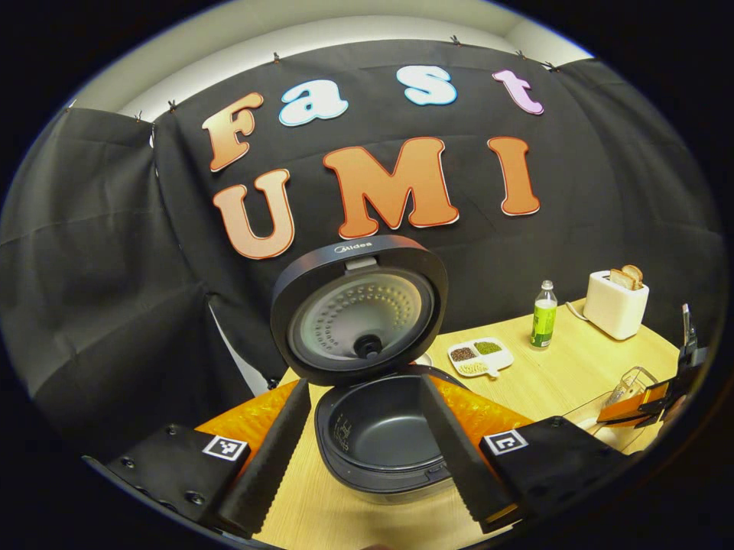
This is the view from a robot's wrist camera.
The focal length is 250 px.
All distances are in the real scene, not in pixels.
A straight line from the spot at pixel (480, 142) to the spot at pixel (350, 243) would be 64.0 centimetres long.
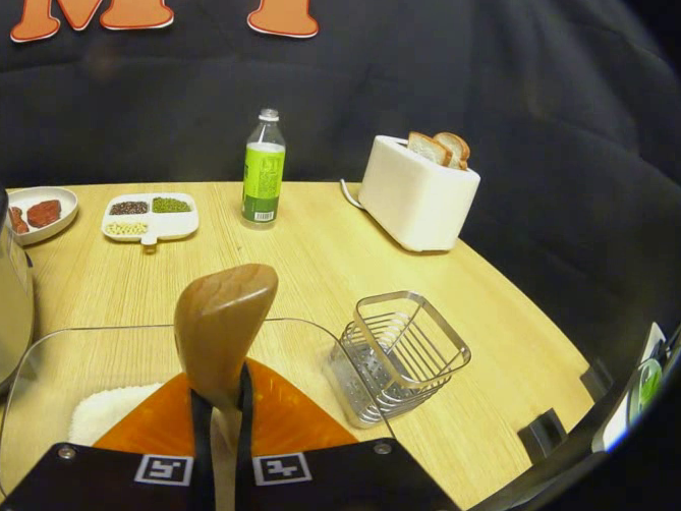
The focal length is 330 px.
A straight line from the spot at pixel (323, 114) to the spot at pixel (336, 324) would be 54.8 centimetres long.
